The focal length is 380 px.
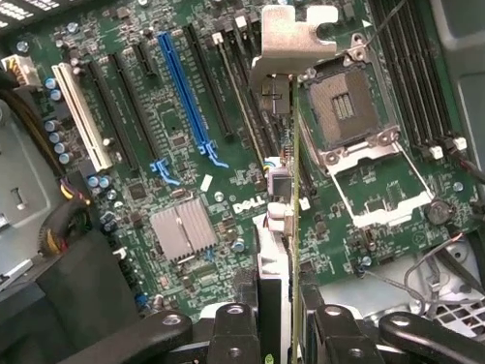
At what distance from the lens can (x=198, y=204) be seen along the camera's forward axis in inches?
12.23

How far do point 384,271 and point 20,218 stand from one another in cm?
29.5

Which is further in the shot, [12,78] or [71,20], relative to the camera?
[71,20]

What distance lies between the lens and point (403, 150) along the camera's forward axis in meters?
0.294

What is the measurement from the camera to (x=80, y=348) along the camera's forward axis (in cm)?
22.5

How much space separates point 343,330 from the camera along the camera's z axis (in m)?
0.098

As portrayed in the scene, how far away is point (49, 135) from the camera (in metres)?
0.304

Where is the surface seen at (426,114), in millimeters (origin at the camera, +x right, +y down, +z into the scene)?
(153, -57, 308)

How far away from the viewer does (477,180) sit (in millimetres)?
283

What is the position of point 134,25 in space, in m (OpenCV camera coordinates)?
(-0.084, -0.123, 0.293)

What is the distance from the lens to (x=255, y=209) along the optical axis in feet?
1.058

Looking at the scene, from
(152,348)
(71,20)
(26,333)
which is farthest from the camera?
(71,20)

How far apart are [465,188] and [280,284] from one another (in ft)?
0.857

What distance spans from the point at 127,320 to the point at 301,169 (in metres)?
0.177

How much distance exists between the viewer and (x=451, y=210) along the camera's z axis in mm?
320

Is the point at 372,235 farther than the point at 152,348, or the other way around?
the point at 372,235

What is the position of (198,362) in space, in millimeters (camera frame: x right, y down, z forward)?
(-11, 46, 99)

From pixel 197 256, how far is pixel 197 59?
16.2cm

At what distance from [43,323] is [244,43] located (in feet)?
0.753

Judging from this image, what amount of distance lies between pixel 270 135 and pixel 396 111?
0.106 metres

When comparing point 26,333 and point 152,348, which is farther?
point 26,333

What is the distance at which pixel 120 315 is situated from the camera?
0.282 meters

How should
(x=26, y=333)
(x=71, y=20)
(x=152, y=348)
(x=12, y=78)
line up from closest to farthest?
(x=152, y=348), (x=26, y=333), (x=12, y=78), (x=71, y=20)
